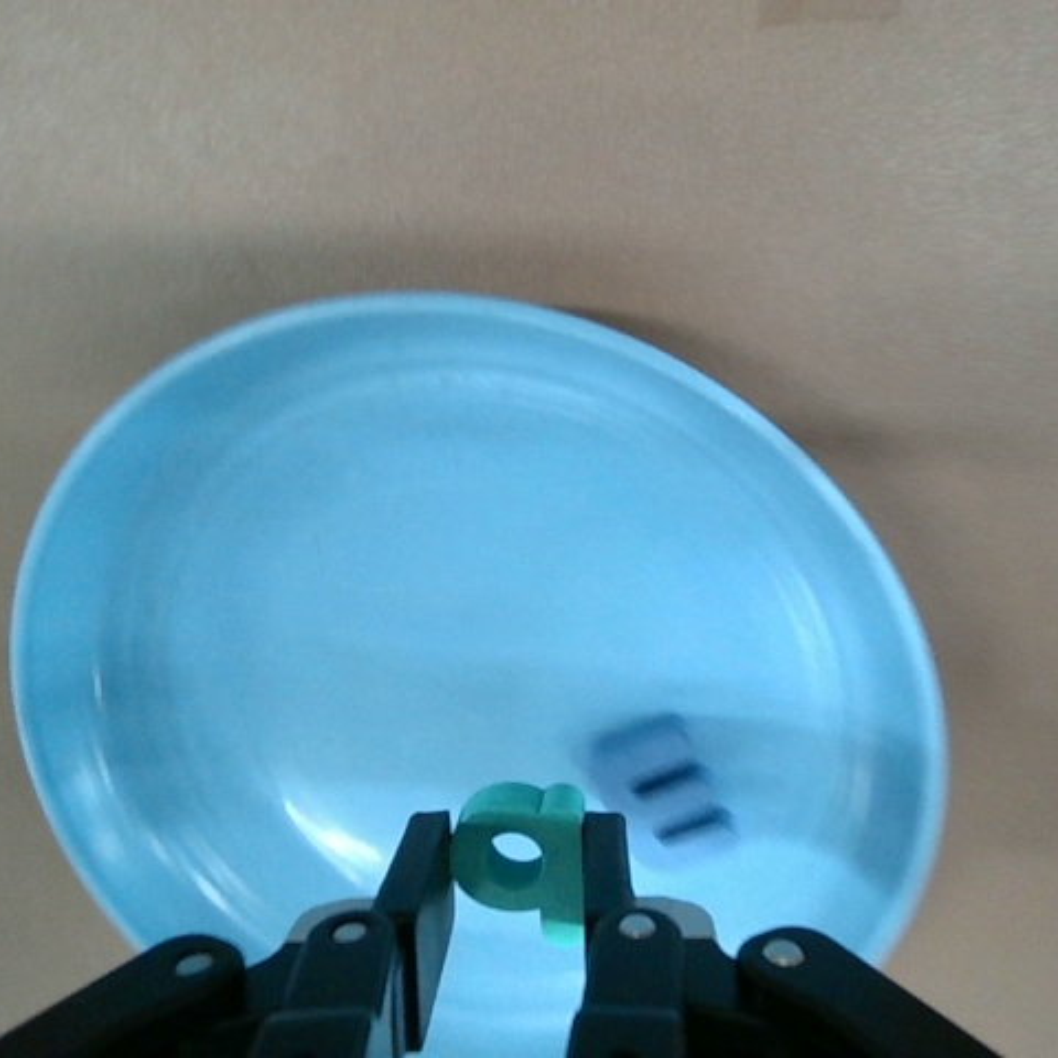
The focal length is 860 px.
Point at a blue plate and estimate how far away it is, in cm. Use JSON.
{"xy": [395, 545], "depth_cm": 18.6}
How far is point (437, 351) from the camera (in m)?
0.162
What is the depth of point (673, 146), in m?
0.156
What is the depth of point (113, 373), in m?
0.186
